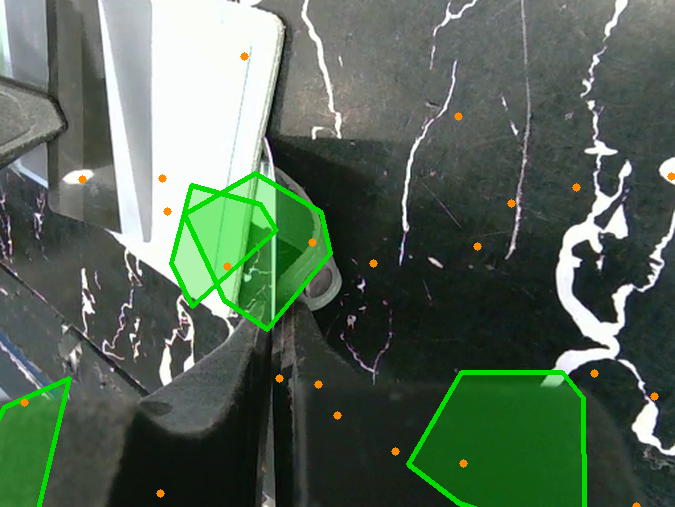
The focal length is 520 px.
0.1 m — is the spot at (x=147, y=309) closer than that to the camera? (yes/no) No.
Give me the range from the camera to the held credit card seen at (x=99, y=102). 0.184 m.
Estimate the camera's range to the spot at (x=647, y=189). 0.107 m.
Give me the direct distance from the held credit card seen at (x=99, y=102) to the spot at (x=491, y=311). 0.152 m.
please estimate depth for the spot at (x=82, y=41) 0.181 m.
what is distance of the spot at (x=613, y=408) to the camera 0.124 m.
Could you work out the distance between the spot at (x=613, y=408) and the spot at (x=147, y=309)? 0.182 m.
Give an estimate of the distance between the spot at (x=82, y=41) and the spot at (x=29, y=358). 0.247 m.
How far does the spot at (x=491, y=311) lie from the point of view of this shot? 0.135 m.
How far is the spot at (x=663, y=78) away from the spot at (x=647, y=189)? 0.021 m.
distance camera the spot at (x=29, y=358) 0.340 m.
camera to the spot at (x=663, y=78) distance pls 0.100 m.
